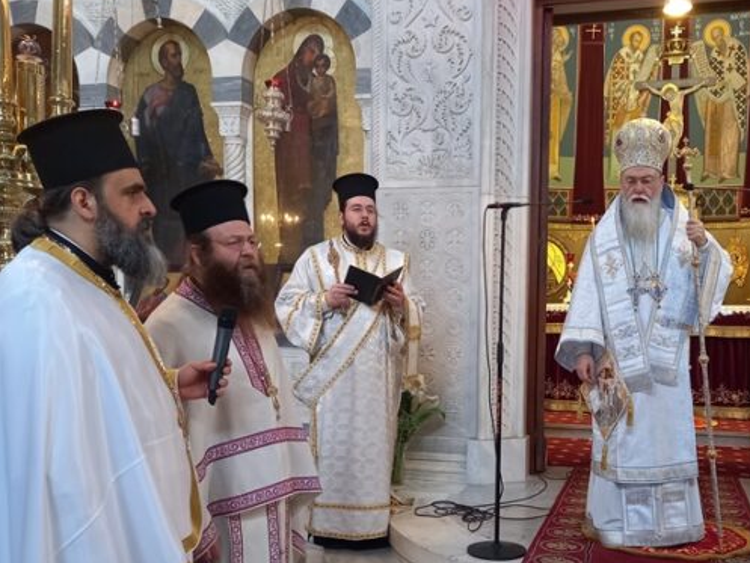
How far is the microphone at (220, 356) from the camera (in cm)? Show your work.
Opposite edges: (228, 307), (215, 404)
Real size across the line of sight ≈ 24.2 cm
Size in pixels = √((228 - 215)² + (404 - 307)²) = 98 px
Focal length ≈ 820 px
Depth = focal length × real size / size in pixels = 820 × 24.2 / 98 = 202.5 cm
